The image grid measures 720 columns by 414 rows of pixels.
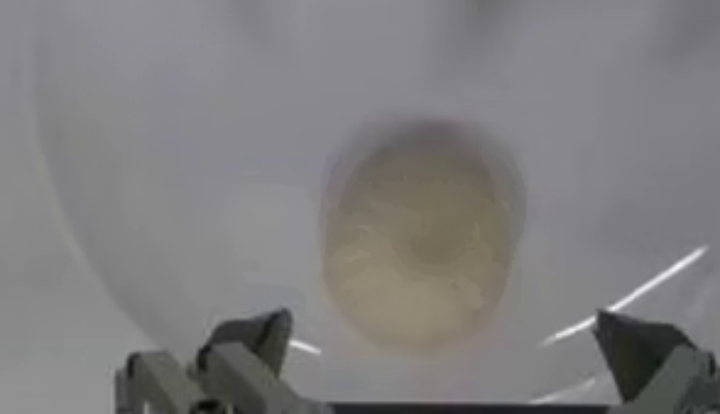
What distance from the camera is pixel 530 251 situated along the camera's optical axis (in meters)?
0.347

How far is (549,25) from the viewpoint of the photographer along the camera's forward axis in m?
0.339

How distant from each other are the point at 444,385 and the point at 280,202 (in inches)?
4.15

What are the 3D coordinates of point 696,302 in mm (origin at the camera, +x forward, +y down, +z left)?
(352, 42, -150)

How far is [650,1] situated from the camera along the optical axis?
333mm

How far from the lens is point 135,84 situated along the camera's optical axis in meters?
0.337

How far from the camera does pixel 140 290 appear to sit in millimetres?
350

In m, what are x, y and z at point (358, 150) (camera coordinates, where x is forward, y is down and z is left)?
(0.344, -0.025, 0.000)

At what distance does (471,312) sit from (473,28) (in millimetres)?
122

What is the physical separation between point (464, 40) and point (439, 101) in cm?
2.9

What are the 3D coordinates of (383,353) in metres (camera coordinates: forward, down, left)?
(0.351, 0.062, -0.011)

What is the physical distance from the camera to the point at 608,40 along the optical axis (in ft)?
1.111

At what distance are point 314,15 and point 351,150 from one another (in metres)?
0.059

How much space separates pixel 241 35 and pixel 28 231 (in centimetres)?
12.2

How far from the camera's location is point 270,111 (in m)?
0.340

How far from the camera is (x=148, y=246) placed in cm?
34.7

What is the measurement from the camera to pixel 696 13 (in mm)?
330

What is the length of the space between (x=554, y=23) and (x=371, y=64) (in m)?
0.082
